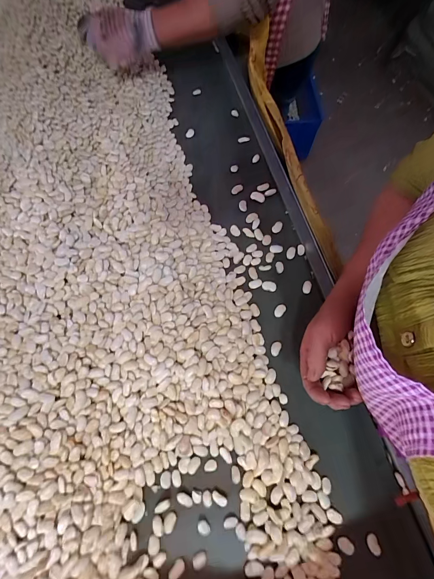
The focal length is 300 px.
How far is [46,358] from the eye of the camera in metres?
0.398

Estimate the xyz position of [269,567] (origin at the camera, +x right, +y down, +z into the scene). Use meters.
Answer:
(0.059, 0.311, 0.341)

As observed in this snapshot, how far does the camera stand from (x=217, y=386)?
1.313 feet

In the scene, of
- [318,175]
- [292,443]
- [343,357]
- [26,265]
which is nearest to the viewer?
[343,357]

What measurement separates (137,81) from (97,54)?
93mm

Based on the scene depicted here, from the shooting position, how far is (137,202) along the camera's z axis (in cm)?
49.8

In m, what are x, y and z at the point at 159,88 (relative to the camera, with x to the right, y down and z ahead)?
(-0.118, -0.414, 0.627)

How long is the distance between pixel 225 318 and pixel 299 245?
0.167 meters

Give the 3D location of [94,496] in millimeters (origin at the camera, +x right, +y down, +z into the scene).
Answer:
(-143, 243, 357)

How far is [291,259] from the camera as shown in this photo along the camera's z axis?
0.478 m

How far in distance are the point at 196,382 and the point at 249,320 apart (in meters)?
0.115

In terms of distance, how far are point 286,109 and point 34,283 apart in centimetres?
73.7

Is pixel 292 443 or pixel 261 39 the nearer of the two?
pixel 292 443

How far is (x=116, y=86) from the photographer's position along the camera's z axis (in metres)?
0.636

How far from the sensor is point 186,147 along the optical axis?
57.6 centimetres

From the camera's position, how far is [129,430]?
15.26 inches

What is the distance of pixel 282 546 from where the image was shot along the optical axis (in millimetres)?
342

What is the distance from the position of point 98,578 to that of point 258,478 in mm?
204

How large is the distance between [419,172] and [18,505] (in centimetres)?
60.0

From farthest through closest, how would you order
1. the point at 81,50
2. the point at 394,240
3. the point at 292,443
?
the point at 81,50 > the point at 292,443 > the point at 394,240

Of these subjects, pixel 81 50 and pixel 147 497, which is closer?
pixel 147 497

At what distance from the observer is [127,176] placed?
52.0 cm

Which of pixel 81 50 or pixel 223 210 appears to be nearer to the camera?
pixel 223 210
